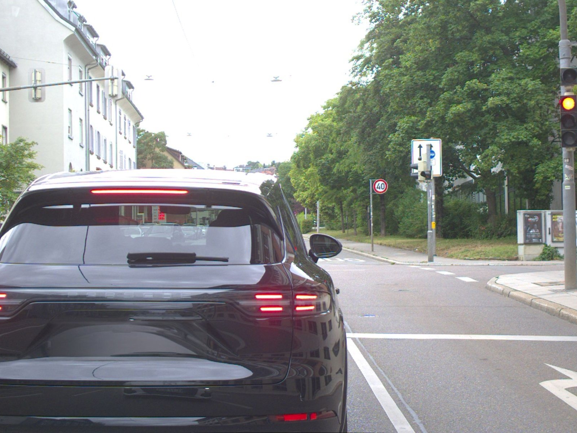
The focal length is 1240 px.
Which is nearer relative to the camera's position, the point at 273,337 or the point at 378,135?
the point at 273,337

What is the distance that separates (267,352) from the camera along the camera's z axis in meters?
5.33

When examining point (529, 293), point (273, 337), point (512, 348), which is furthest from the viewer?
point (529, 293)

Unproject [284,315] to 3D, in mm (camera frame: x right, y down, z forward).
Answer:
(-19, 437, 5489)

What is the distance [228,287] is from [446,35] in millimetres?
39824

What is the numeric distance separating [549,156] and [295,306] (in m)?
36.7

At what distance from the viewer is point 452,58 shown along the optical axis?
4408cm

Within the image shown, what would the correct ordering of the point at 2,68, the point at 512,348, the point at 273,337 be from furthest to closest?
1. the point at 2,68
2. the point at 512,348
3. the point at 273,337

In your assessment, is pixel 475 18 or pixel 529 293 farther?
pixel 475 18

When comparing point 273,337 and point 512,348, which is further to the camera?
point 512,348

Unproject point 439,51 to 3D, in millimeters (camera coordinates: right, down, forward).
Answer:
(5397, -5873, 44299)

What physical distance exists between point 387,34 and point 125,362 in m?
49.5

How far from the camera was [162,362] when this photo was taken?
17.5ft

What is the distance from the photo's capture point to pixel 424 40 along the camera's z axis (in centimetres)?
4692

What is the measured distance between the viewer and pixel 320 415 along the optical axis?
5.36 m

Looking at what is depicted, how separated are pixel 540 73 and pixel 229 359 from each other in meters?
37.8

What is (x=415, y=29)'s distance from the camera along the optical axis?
50.5 metres

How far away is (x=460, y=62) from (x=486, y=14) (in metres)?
2.29

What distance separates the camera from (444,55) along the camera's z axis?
43.8 meters

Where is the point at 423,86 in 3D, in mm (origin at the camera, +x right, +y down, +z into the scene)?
(4850, -4626, 44288)

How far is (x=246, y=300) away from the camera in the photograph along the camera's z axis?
5338 millimetres

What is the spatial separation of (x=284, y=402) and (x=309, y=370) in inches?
8.1

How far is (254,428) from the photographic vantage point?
17.5ft
